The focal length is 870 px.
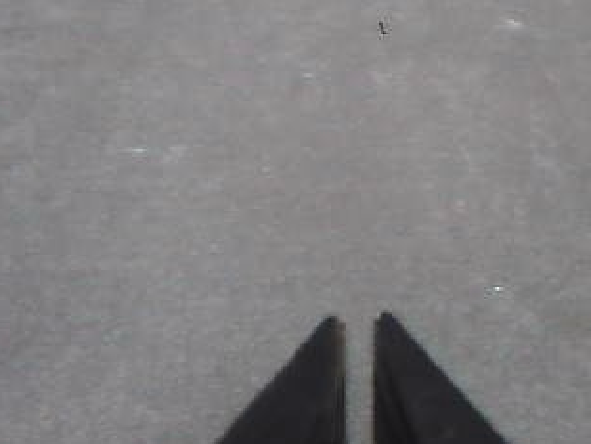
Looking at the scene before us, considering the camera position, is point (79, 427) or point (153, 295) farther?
point (153, 295)

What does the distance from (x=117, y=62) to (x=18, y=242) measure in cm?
13.9

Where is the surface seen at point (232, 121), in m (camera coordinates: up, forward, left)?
(0.046, 0.396, 0.029)

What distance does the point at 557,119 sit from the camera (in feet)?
1.320

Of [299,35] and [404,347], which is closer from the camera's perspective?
[404,347]

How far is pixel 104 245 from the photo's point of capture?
1.072 feet

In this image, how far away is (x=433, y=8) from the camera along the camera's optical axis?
498mm

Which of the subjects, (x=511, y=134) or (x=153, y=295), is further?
(x=511, y=134)

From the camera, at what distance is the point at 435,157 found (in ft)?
1.228

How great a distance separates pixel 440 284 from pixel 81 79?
0.212m

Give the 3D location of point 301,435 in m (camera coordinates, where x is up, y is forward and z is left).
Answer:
(-0.021, 0.091, -0.001)

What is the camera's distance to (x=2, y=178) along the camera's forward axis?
1.175ft

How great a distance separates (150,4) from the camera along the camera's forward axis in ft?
1.610

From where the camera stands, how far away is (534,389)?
274 millimetres

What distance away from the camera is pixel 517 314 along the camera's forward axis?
0.984ft

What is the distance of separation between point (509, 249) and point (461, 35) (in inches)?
7.19

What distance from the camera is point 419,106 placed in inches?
16.13

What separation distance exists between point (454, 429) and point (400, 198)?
0.867ft

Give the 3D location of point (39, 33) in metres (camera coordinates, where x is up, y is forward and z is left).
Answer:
(0.099, 0.459, 0.134)

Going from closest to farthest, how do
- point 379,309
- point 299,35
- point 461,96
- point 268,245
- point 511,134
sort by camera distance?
point 379,309 → point 268,245 → point 511,134 → point 461,96 → point 299,35

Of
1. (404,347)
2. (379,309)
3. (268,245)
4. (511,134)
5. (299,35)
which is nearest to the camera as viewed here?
(404,347)

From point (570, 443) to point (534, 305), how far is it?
5.7 centimetres

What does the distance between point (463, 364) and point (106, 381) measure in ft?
0.366
